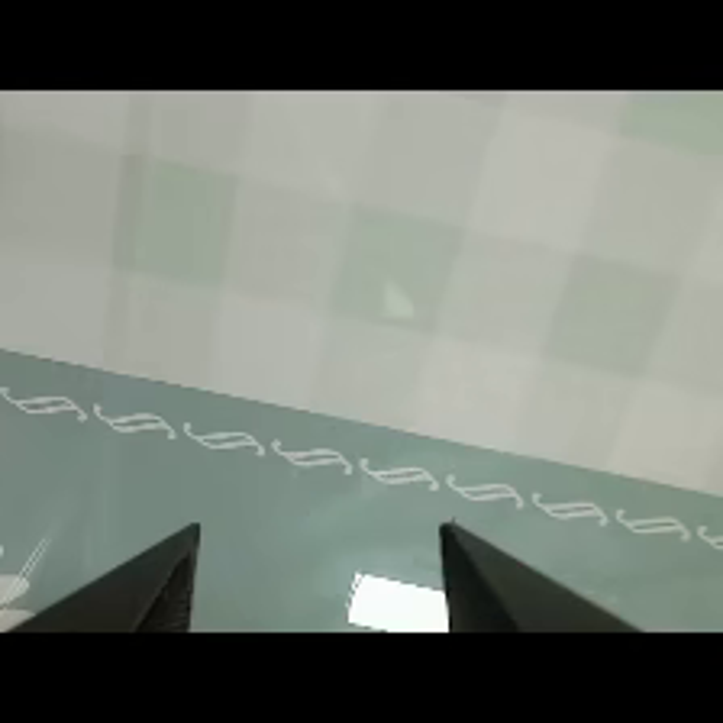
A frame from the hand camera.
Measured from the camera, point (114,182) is 0.249m away.
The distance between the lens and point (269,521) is 0.305m.
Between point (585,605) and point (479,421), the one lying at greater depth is point (479,421).
